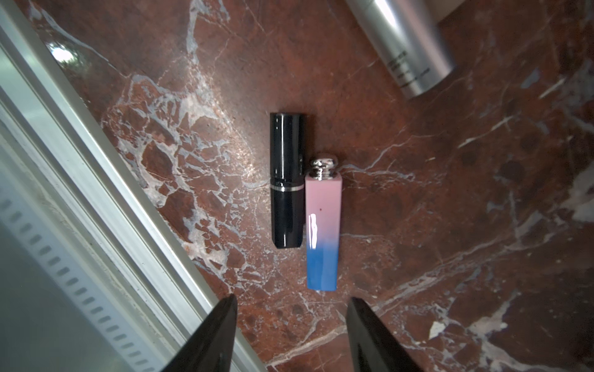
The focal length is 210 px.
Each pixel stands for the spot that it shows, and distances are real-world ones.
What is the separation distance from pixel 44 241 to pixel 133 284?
0.264ft

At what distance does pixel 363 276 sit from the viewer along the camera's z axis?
0.15m

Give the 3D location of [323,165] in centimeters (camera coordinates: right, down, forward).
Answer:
(1.8, -1.1, 11.4)

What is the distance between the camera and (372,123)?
0.392ft

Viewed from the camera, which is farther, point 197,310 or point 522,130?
point 197,310

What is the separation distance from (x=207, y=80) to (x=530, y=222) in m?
0.21

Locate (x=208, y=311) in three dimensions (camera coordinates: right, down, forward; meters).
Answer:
(-0.070, 0.099, 0.179)

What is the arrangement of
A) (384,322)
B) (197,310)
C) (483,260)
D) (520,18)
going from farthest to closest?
1. (197,310)
2. (384,322)
3. (483,260)
4. (520,18)

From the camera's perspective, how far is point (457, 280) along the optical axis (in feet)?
0.47

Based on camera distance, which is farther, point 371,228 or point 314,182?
point 371,228

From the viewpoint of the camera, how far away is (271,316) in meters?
0.17

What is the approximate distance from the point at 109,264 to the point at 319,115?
20.4 cm

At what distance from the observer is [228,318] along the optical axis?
0.08 m

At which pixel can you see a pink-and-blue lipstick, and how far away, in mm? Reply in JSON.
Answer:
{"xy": [323, 222], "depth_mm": 120}

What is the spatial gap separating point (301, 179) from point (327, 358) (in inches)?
6.17

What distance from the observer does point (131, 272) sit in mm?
178

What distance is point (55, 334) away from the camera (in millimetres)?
213

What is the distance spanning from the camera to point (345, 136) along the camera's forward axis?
12.4cm

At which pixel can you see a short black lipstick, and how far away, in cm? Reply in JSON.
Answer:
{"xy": [286, 180], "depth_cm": 11.7}
